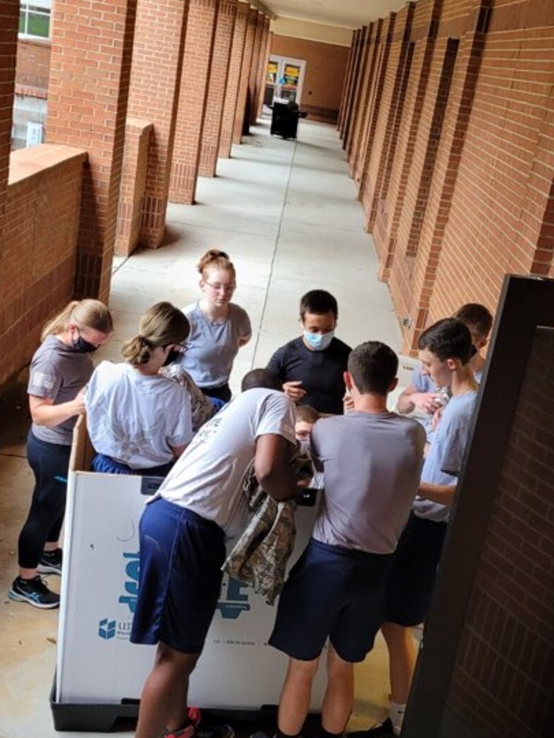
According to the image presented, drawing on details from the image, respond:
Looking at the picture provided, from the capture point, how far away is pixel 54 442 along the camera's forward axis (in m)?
4.92

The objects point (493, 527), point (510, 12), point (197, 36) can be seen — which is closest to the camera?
point (493, 527)

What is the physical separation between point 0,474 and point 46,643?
1998 millimetres

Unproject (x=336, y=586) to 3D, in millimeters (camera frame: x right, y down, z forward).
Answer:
(229, 843, 3857)

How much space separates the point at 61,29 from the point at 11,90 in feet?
11.4

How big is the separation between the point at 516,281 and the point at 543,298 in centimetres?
12

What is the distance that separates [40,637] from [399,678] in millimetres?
1759

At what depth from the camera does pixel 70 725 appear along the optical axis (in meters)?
4.28

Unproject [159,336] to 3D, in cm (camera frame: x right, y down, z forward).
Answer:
(-47, -13, 413)

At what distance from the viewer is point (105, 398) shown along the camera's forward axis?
425 centimetres

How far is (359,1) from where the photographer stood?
745 inches

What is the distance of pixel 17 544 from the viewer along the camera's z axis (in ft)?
18.9

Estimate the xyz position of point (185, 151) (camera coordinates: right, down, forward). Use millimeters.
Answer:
(-1541, -3685, 17390)

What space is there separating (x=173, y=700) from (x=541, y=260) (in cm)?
353

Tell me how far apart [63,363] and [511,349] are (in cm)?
231

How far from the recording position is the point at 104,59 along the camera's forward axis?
9709 millimetres

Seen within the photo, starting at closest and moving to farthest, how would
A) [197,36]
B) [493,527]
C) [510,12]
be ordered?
[493,527] → [510,12] → [197,36]

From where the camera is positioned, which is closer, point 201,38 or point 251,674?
point 251,674

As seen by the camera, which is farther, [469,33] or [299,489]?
[469,33]

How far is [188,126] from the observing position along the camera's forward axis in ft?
57.1

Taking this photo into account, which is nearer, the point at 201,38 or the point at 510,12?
the point at 510,12

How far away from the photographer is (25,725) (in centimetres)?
427

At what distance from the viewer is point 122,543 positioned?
162 inches
